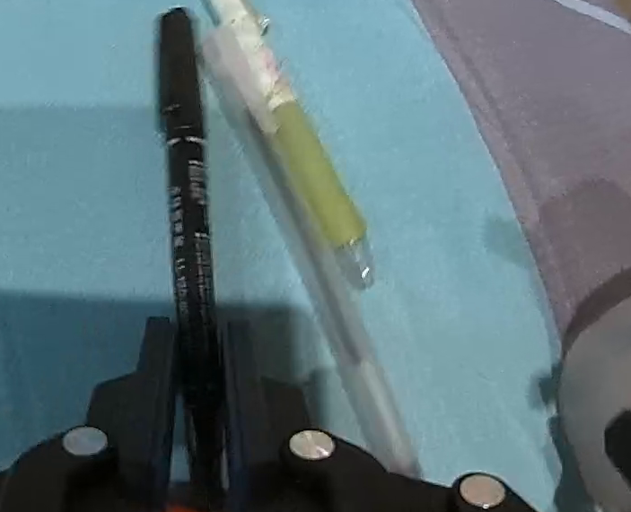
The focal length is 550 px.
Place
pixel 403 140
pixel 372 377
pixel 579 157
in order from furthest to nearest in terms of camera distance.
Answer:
pixel 579 157, pixel 403 140, pixel 372 377

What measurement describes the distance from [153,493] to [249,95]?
112 mm

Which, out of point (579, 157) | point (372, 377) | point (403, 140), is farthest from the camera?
point (579, 157)

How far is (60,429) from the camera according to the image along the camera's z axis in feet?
0.37

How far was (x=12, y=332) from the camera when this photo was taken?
0.12 metres

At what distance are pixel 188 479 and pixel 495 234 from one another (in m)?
0.11

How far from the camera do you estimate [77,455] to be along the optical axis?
7.2cm

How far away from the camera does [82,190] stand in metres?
0.13

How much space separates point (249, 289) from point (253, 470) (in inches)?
2.53

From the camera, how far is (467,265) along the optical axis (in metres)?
0.16

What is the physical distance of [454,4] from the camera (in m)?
0.20

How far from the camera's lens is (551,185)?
18.3 cm

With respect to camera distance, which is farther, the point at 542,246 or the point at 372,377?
the point at 542,246

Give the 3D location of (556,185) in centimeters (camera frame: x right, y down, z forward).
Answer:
(8.8, -2.3, 18.4)

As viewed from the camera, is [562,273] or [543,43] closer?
[562,273]

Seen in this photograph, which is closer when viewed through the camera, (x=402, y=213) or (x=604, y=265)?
(x=402, y=213)

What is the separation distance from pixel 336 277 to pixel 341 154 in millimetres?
38

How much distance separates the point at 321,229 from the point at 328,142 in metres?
0.03

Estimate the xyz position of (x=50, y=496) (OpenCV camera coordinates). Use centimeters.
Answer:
(-3.4, 3.4, 6.3)

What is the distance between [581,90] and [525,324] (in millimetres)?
112

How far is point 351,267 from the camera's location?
0.15m

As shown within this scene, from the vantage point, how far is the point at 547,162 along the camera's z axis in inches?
7.31

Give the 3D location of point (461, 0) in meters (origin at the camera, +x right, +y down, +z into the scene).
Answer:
(0.064, -0.101, 0.203)
